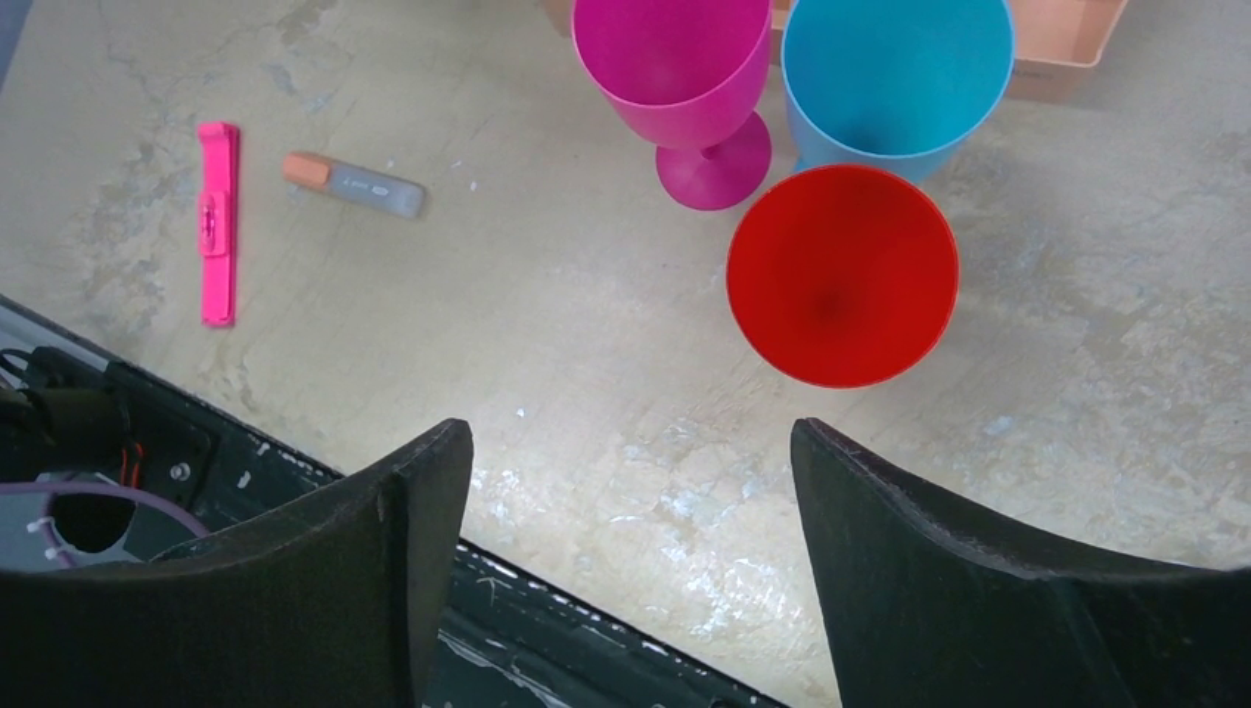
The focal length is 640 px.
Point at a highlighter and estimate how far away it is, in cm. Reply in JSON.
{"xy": [319, 173], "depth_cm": 46.8}
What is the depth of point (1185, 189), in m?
0.35
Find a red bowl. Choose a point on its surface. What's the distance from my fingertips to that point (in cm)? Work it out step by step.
Where the fingertips would meet: at (630, 429), depth ≈ 15.0 cm
Red bowl: at (844, 257), depth ≈ 27.9 cm
Ahead = object depth − fingertip depth = 27.9 − 15.0 = 12.9 cm
Right of the fingertips ≈ 9.2 cm
Down from the fingertips ≈ -6.2 cm
Straight-line distance = √(ahead² + right² + down²) = √(12.9² + 9.2² + (-6.2)²) = 17.0 cm
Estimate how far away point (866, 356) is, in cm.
25.3
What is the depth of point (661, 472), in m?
0.41
